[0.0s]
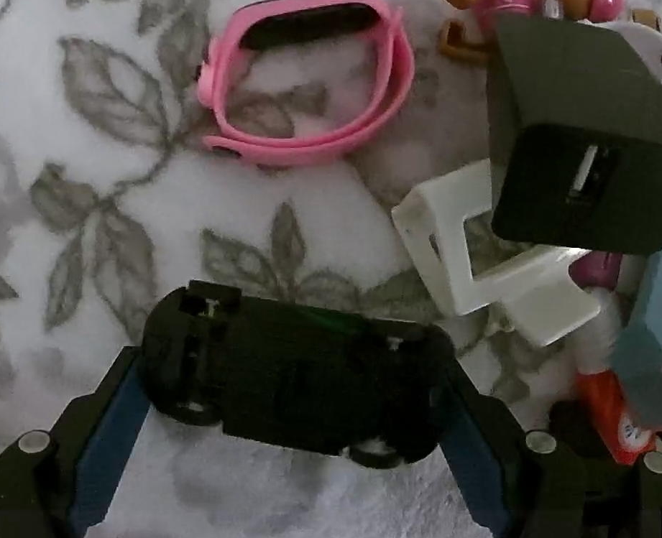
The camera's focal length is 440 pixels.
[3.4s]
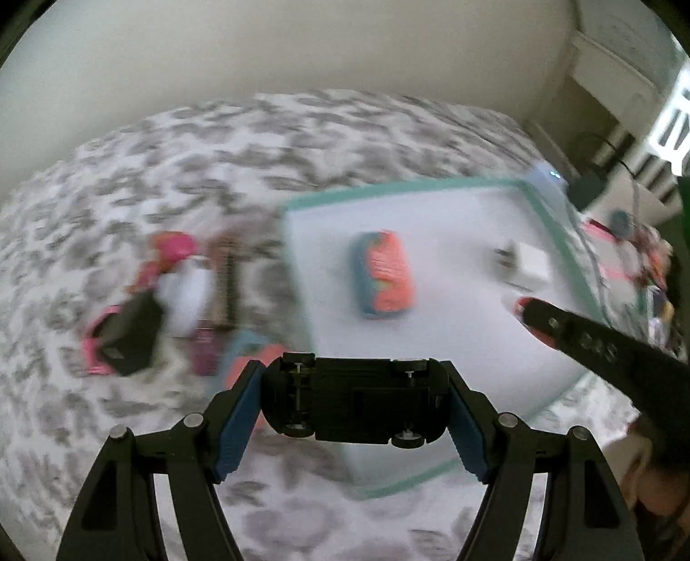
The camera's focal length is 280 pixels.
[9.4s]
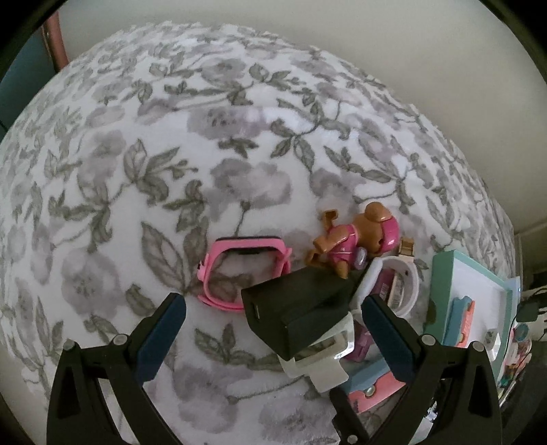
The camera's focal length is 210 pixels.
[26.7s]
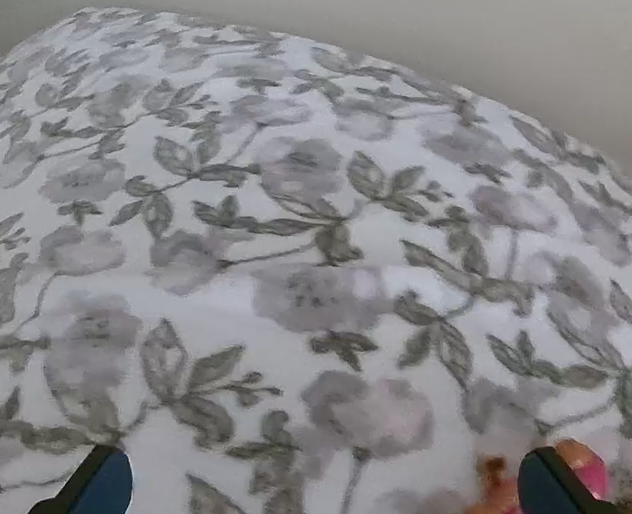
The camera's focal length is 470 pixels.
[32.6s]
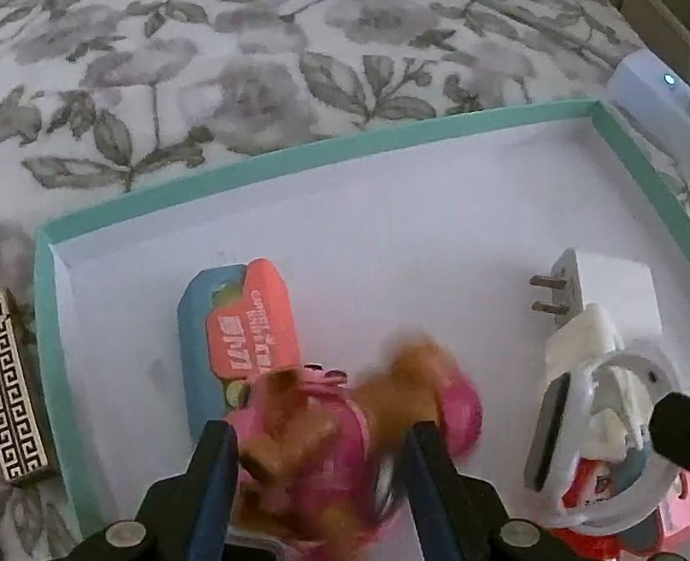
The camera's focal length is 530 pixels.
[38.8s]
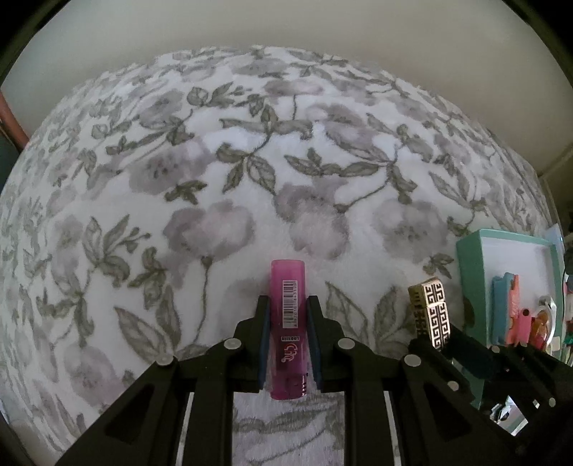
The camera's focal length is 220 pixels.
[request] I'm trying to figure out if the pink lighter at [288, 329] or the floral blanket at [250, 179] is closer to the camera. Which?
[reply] the pink lighter
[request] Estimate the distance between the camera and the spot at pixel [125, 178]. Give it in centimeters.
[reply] approx. 15.2 cm
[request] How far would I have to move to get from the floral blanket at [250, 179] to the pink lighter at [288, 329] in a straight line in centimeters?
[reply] approx. 11.2 cm
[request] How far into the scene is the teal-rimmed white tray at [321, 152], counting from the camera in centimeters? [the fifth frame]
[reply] approx. 22.2 cm
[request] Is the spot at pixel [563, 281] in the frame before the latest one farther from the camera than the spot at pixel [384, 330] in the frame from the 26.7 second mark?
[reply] no
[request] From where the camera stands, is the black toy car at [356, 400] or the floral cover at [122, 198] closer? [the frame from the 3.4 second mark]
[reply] the black toy car
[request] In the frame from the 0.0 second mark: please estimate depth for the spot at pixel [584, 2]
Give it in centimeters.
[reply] approx. 10.9 cm
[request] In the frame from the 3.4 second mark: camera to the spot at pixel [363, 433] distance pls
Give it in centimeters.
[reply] approx. 9.5 cm
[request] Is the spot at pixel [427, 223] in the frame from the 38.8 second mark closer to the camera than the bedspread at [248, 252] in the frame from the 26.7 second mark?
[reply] yes
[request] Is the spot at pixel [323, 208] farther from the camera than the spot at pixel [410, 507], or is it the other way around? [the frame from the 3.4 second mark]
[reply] the spot at pixel [323, 208]
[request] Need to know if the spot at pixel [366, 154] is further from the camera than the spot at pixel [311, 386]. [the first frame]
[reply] yes
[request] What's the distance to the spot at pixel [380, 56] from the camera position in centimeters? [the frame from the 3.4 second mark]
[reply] approx. 37.0 cm
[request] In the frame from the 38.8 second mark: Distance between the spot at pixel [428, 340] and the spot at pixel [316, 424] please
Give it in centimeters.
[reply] approx. 9.1 cm
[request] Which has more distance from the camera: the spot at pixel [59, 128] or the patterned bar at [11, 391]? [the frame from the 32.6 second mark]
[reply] the spot at pixel [59, 128]
